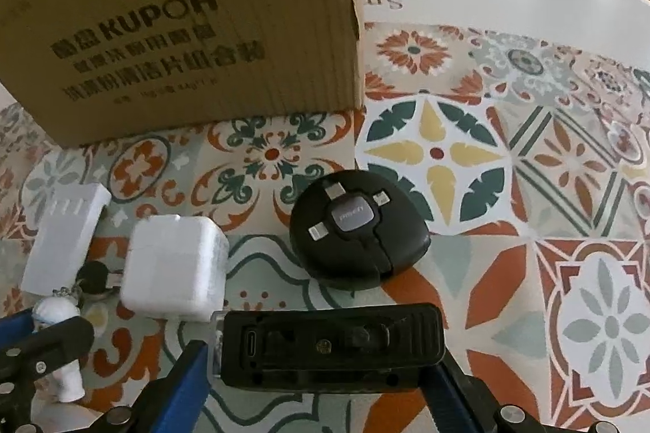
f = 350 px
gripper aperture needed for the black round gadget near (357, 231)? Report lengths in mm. I'd say 53 millimetres.
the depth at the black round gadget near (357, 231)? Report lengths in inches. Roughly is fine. Roughly 5 inches from the viewpoint.
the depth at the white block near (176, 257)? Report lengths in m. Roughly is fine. The camera is 0.14 metres from the white block near (176, 257).
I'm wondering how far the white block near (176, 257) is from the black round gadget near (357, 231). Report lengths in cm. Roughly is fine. My estimate is 8 centimetres.
